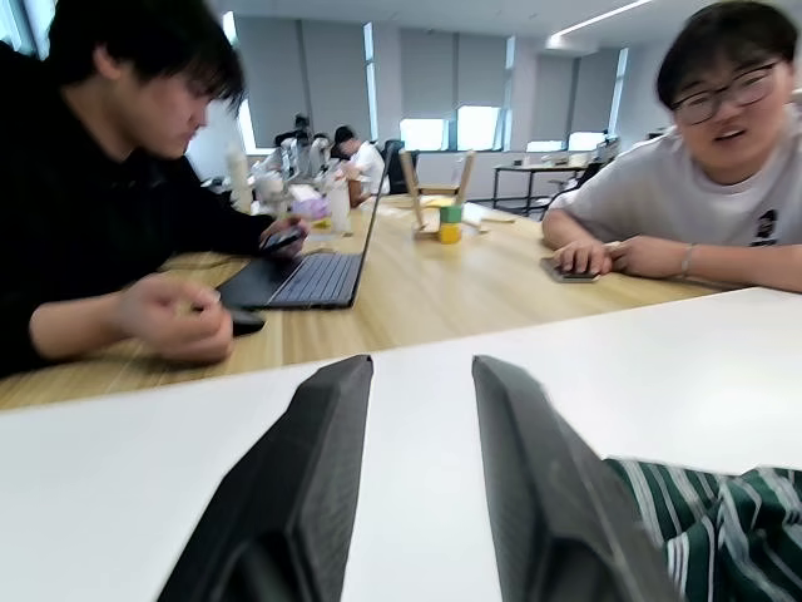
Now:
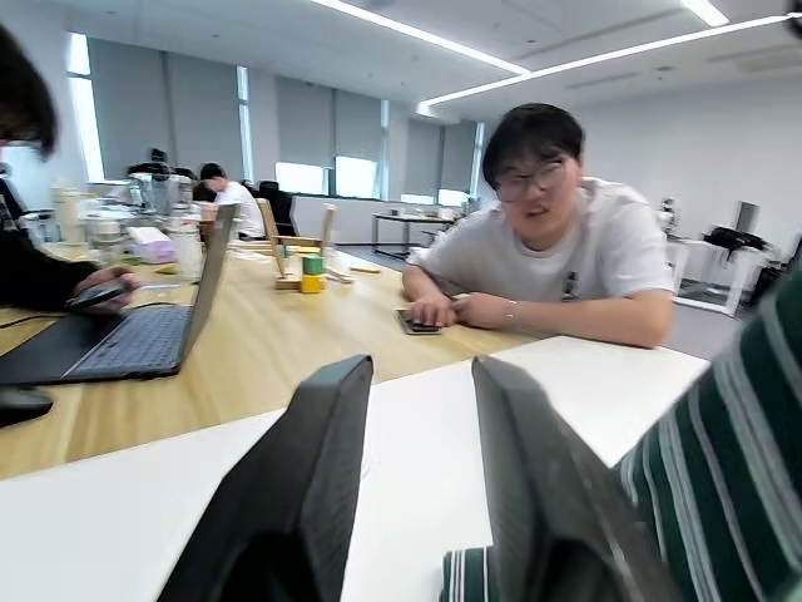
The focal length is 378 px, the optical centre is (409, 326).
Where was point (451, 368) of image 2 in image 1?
[612, 316]
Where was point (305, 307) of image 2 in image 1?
[446, 256]
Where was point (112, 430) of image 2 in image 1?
[311, 346]
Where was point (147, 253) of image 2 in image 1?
[304, 210]
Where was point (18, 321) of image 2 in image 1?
[221, 262]
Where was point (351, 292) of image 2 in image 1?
[489, 241]
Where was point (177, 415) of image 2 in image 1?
[358, 339]
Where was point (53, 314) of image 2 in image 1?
[245, 256]
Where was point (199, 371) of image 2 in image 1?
[368, 306]
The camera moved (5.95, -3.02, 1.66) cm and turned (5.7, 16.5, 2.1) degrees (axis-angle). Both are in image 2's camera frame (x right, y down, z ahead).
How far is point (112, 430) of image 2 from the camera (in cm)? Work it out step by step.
Match in image 1: (311, 346)
Lens distortion: small
Corrected for the turn = (311, 346) rotated by (-5.7, -16.5, -2.1) degrees = (181, 396)
Disparity in x = 181 - 112 = 69 px
Pixels from centre = 181 - 409 = -228 px
Depth = (focal length * move right - pixels from centre * move ahead) / disparity = (378 * 5.95 - (-228) * 1.66) / 69 = (2249.1 - (-378.48)) / 69 = 2627.58 / 69 = 38.1 cm
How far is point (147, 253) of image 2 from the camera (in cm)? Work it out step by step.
Match in image 1: (304, 210)
Lens distortion: small
Corrected for the turn = (304, 210) rotated by (-5.7, -16.5, -2.1) degrees = (173, 244)
Disparity in x = 173 - 147 = 26 px
Pixels from centre = 173 - 409 = -236 px
Depth = (focal length * move right - pixels from centre * move ahead) / disparity = (378 * 5.95 - (-236) * 1.66) / 26 = (2249.1 - (-391.76)) / 26 = 2640.86 / 26 = 101.6 cm
